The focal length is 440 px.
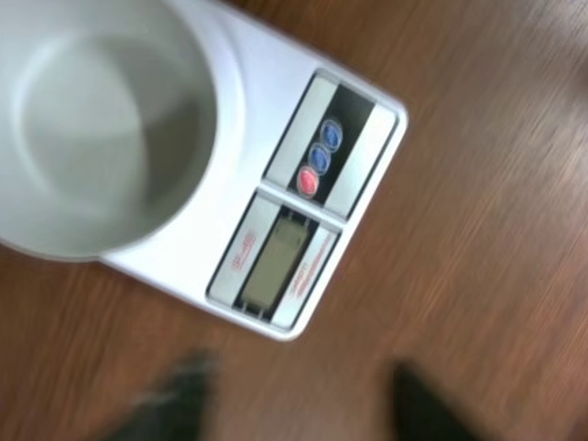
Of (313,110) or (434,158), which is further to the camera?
(434,158)

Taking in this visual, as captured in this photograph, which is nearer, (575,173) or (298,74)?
(298,74)

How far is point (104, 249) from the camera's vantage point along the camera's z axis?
0.18m

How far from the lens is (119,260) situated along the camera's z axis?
0.24m

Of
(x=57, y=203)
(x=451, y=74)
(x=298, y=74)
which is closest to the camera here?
(x=57, y=203)

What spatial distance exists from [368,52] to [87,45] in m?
0.15

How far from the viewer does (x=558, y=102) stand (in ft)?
0.88

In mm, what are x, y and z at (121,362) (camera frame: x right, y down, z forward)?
(-107, 88, 276)

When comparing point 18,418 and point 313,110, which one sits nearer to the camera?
point 313,110

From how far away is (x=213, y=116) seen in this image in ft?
0.61

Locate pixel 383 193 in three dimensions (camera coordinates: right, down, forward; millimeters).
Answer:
(55, -16, 270)

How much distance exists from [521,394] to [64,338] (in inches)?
11.61

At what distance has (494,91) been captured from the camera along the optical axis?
0.27m

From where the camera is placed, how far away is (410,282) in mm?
276

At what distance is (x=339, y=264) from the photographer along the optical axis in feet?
0.90

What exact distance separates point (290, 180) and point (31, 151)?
13.0 centimetres

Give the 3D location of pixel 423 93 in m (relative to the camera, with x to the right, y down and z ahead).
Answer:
(0.079, -0.077, 0.265)

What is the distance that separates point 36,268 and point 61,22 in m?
0.14

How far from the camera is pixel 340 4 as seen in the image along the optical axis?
259mm

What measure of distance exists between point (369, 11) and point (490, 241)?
15.9 cm

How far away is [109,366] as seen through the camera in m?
0.28

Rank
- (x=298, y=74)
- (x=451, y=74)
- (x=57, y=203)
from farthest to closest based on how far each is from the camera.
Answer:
(x=451, y=74), (x=298, y=74), (x=57, y=203)

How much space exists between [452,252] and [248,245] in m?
0.13
